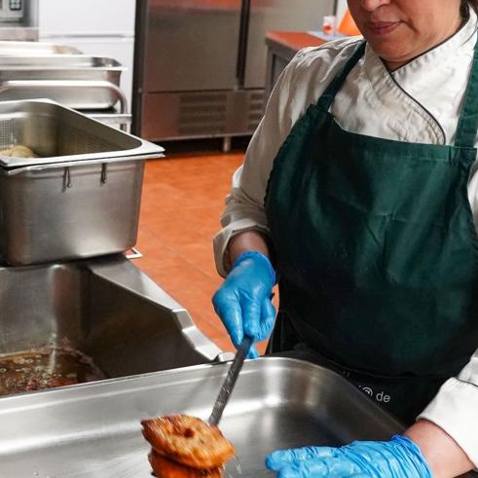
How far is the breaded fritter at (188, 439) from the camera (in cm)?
111.2
